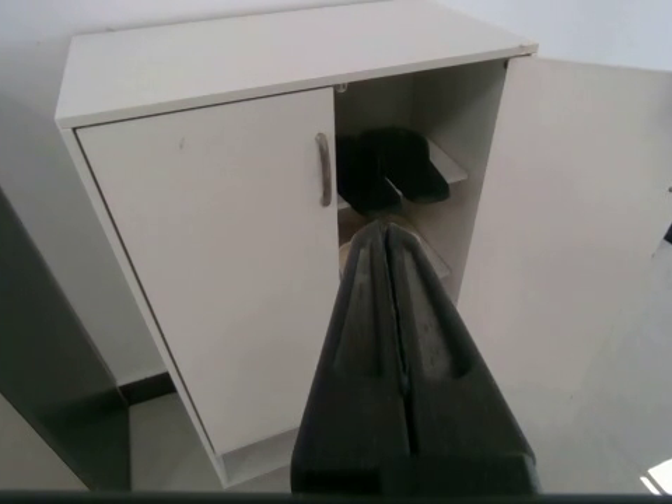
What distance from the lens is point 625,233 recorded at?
63.2cm

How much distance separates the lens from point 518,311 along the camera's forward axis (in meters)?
0.732

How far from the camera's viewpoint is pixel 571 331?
75.0cm

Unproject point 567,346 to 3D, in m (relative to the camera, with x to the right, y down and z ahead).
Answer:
(0.401, 0.164, 0.769)

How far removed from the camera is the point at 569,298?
2.360ft

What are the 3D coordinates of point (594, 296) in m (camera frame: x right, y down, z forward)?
(0.409, 0.070, 0.702)

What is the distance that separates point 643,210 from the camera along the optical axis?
601 millimetres

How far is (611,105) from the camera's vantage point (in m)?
0.547

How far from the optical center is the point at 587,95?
55.1cm

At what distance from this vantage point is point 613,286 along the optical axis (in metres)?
0.682

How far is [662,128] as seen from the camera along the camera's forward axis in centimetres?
53.9
